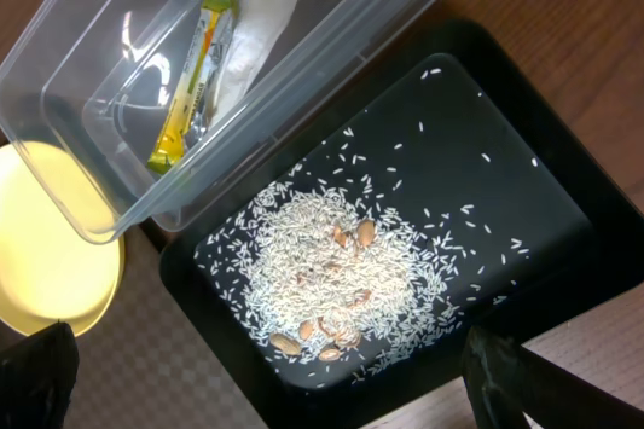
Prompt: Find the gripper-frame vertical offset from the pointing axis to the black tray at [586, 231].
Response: Down by 0.041 m.

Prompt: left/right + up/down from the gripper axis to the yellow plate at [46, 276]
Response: Left by 0.215 m; down by 0.140 m.

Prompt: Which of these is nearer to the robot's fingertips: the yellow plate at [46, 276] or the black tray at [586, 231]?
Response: The black tray.

